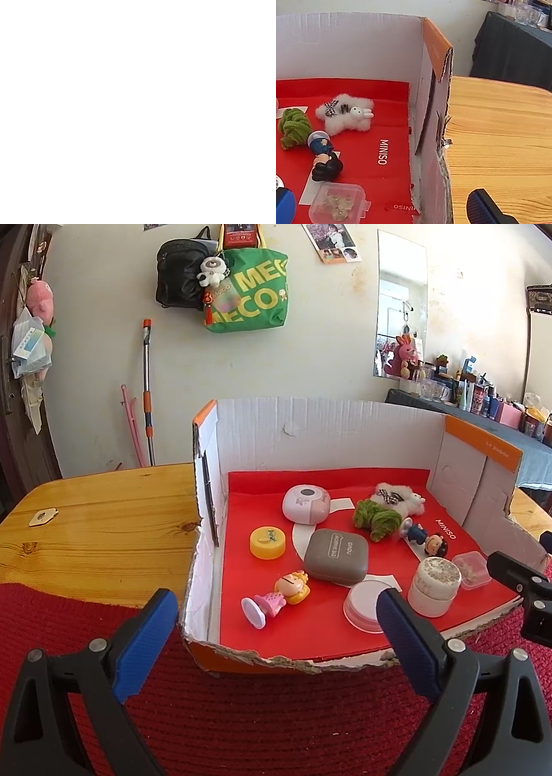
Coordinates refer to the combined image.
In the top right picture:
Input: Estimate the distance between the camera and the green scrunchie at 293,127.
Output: About 7.3 inches.
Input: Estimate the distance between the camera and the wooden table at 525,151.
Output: About 9.9 inches.
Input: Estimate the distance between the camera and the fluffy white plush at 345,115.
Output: About 8.9 inches.
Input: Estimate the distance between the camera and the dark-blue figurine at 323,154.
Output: About 6.6 inches.
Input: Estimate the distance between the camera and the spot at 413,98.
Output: About 10.8 inches.
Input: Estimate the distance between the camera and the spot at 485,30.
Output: About 43.6 inches.
